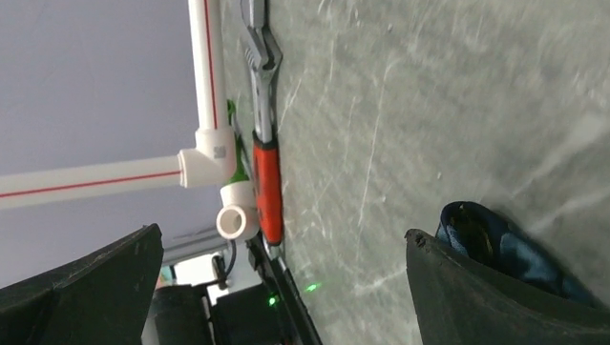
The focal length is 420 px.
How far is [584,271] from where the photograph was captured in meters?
0.106

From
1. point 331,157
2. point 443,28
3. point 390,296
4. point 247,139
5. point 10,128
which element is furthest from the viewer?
point 10,128

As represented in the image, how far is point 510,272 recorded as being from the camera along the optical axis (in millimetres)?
119

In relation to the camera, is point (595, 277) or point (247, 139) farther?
point (247, 139)

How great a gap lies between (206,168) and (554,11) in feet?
0.972

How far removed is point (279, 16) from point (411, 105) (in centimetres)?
14.3

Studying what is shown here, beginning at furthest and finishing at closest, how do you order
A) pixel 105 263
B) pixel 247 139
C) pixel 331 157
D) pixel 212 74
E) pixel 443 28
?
pixel 247 139
pixel 212 74
pixel 331 157
pixel 443 28
pixel 105 263

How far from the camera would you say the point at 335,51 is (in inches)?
8.15

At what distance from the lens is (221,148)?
0.357m

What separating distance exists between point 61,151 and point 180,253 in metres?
0.286

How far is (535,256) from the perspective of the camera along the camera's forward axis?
0.375 feet

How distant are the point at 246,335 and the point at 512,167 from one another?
0.326 meters

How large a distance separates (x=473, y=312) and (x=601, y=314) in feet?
0.081

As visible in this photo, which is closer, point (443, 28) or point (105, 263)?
point (105, 263)

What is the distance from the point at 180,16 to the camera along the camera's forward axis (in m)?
0.468

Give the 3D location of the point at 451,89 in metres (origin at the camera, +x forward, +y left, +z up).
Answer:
(0.138, -0.048, 0.027)

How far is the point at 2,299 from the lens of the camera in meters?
0.078

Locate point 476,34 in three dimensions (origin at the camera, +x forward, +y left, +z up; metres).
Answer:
(0.123, -0.050, 0.040)

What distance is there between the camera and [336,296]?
0.941 ft

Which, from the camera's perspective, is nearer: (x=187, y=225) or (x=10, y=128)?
(x=10, y=128)

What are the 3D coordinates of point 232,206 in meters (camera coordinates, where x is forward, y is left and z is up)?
(0.408, 0.072, -0.034)

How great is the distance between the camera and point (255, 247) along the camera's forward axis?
459mm

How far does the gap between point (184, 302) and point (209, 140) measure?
14.8cm
